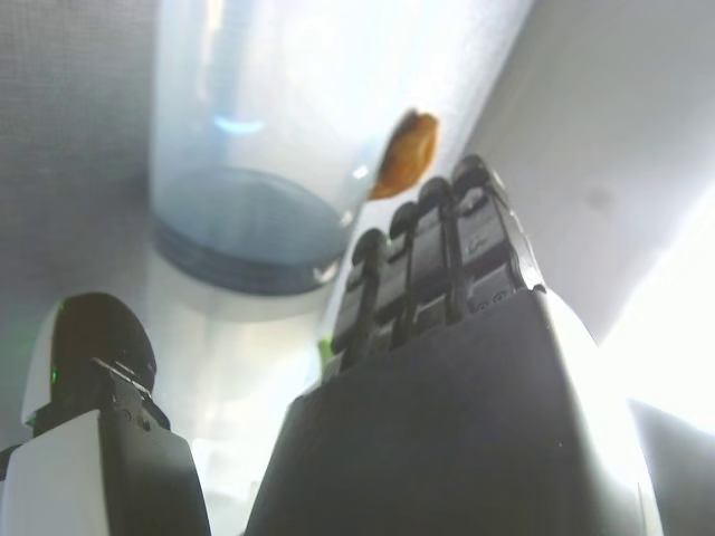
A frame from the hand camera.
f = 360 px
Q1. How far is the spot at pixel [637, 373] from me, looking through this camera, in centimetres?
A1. It's about 58.6 centimetres away.

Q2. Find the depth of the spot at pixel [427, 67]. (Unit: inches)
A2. That's 9.4 inches.

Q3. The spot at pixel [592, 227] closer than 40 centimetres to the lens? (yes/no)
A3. No.

